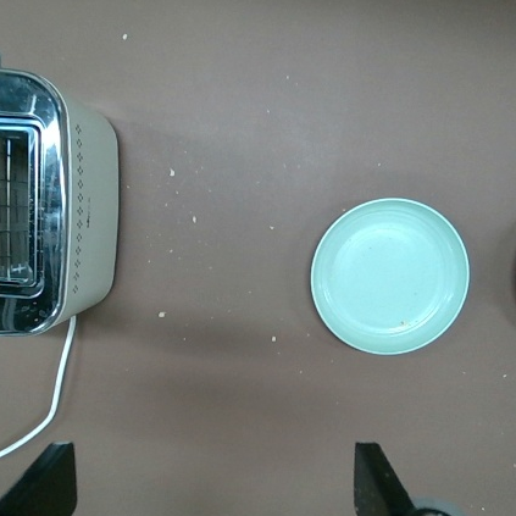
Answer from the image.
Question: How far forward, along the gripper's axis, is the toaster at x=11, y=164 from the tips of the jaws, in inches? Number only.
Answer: 12

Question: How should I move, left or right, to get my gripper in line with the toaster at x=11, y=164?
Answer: left

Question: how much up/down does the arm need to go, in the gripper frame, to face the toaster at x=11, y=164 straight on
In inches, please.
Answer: 6 up

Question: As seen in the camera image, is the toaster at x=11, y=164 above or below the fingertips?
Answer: above

